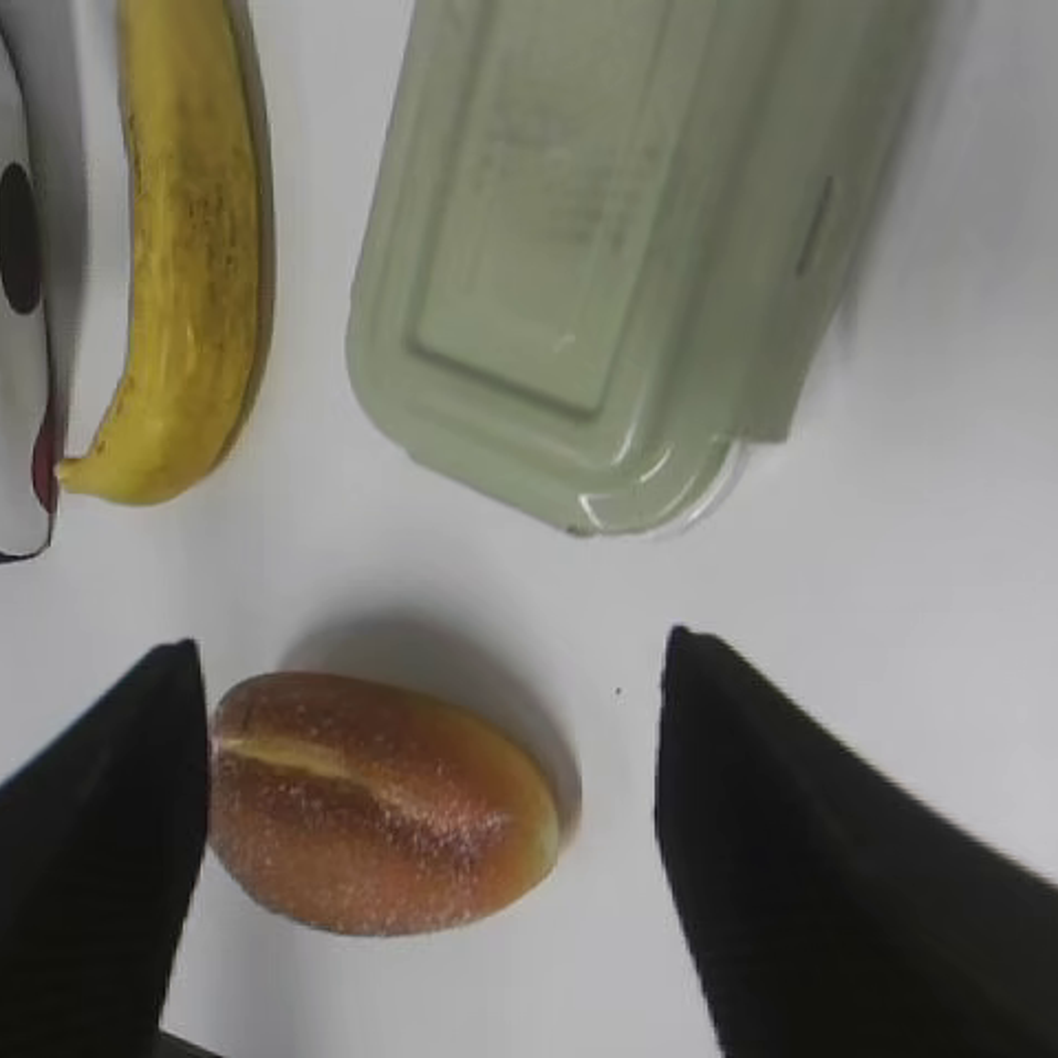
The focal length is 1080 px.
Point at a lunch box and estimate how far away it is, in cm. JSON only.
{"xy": [611, 245], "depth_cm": 21.5}
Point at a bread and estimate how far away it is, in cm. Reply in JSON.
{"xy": [382, 803], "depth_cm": 27.7}
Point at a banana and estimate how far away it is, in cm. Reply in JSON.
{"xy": [192, 245], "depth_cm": 33.3}
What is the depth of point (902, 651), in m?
0.244
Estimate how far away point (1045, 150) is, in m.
0.220
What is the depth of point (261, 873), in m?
0.290
